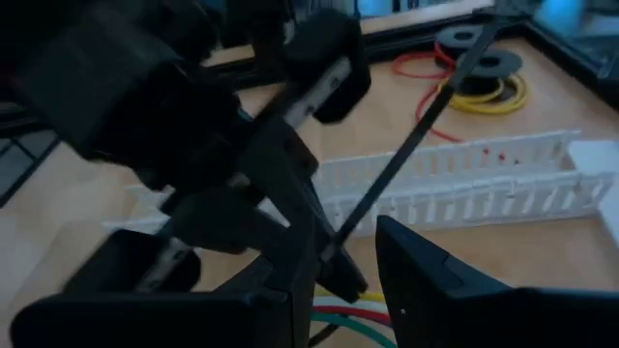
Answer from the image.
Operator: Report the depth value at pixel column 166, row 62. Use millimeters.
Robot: It's roughly 117 millimeters from the lens.
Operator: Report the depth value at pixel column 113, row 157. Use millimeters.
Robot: It's roughly 127 millimeters from the lens.
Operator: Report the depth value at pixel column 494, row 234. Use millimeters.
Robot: It's roughly 248 millimeters from the lens.
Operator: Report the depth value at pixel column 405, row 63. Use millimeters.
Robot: It's roughly 469 millimeters from the lens.
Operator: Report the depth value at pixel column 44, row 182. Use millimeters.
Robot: It's roughly 438 millimeters from the lens.
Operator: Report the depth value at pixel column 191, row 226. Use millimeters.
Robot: It's roughly 143 millimeters from the lens.
